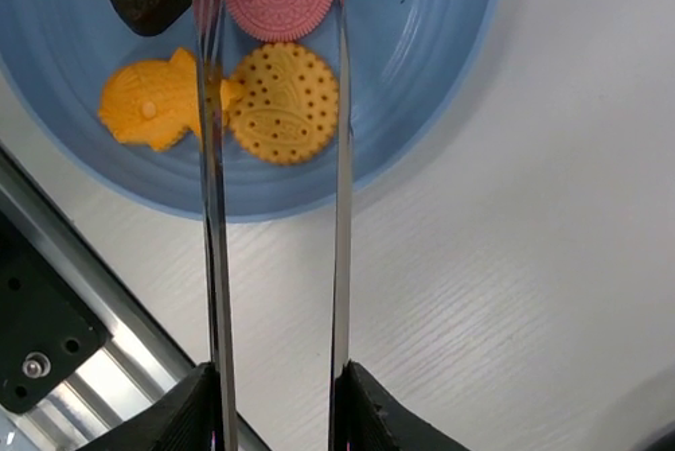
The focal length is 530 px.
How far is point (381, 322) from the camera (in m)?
0.247
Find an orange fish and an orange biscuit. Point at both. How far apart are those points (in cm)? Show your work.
Orange fish: pixel (148, 107), depth ≈ 20.8 cm
Orange biscuit: pixel (285, 113), depth ≈ 20.8 cm
Difference in the image plane ≈ 5.4 cm
Depth difference = 20.8 - 20.8 = 0.0 cm
Total distance = √(difference in the image plane² + depth difference²) = √(5.4² + 0.0²) = 5.4 cm
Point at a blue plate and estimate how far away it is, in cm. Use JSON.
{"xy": [417, 22], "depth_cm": 20.5}
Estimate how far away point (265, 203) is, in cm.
21.7
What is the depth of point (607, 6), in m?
0.202
